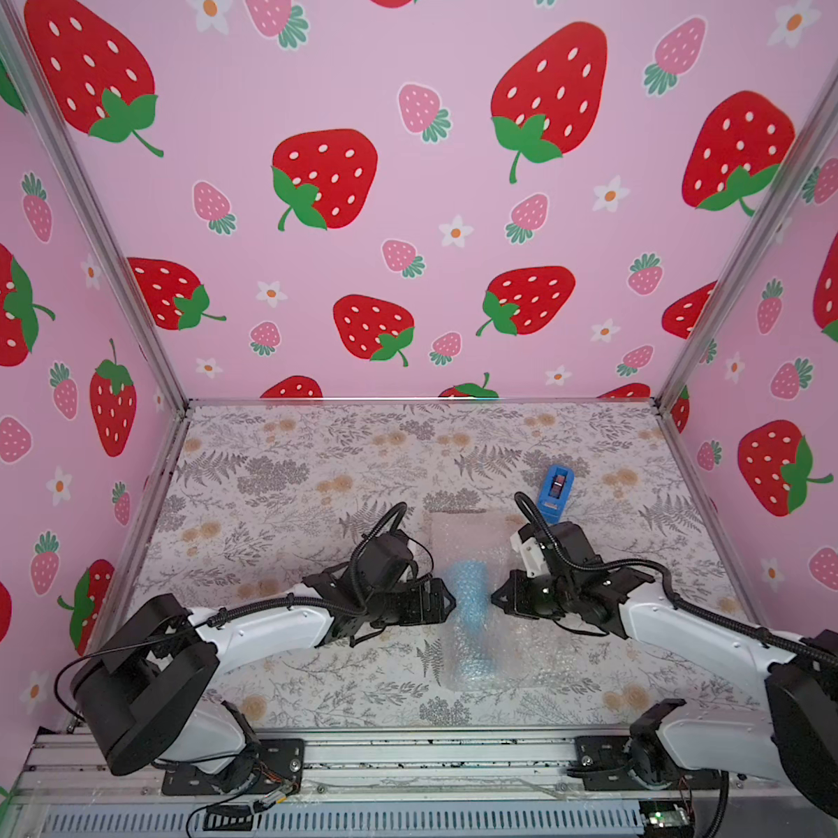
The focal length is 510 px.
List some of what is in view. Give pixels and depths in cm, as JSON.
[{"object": "aluminium rail frame", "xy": [378, 764], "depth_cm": 77.0}]
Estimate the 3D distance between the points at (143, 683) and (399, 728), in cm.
46.7
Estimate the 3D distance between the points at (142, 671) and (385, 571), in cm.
29.9
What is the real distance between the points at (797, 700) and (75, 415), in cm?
103.0
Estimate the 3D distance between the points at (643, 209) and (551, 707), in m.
0.880
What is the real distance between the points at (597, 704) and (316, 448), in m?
0.730
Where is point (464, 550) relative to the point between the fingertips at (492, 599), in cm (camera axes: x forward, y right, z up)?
2.6, -4.6, 7.9
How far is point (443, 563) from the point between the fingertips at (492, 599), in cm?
10.2
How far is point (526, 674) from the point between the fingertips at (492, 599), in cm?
13.0
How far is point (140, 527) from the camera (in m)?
1.074
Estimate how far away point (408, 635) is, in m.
0.883
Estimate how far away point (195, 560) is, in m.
0.980
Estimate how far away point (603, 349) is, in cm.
116.0
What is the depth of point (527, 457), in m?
1.141
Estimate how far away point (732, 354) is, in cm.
103.2
